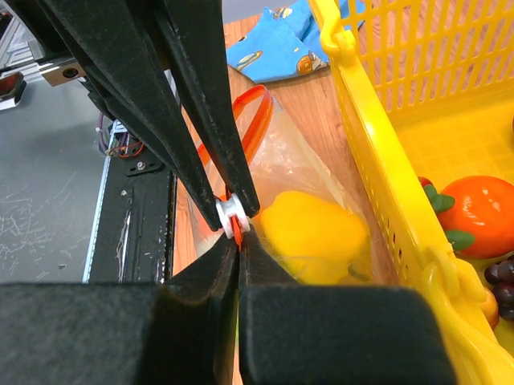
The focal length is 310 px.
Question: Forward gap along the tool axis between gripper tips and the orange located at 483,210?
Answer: approx. 9.3 centimeters

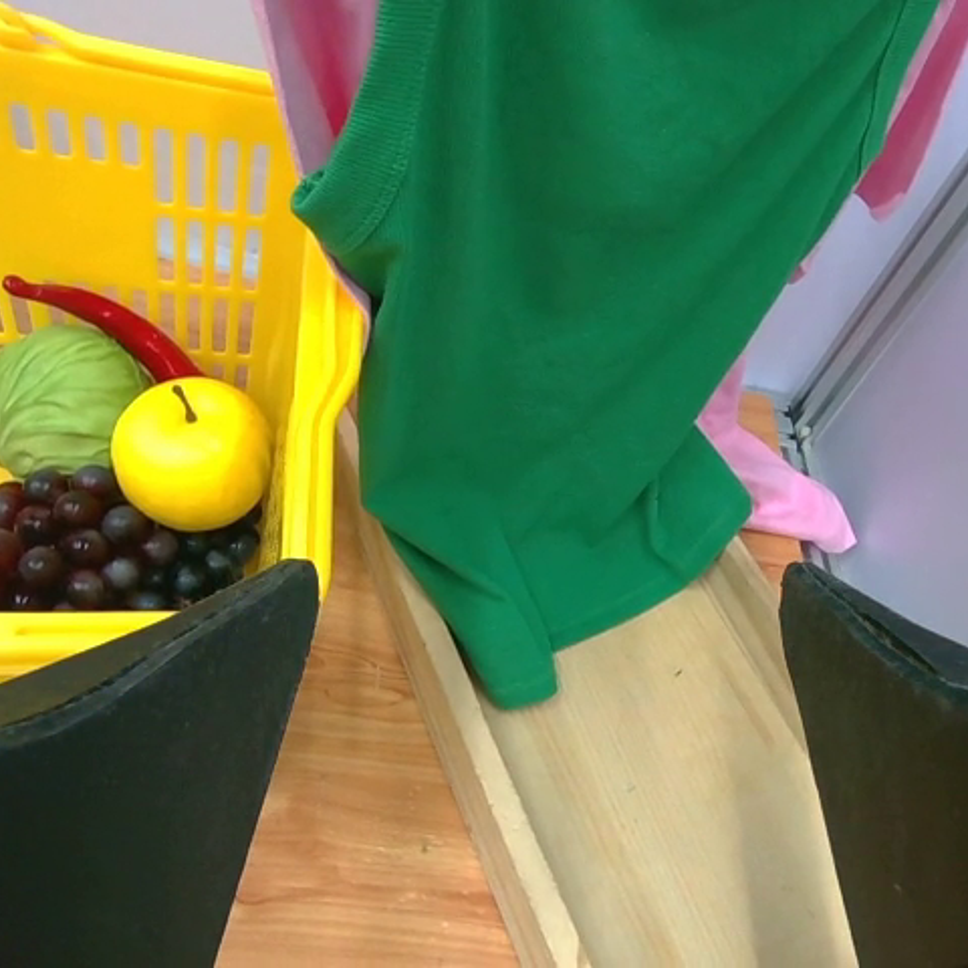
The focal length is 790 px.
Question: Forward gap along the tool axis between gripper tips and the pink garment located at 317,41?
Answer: approx. 20.4 centimeters

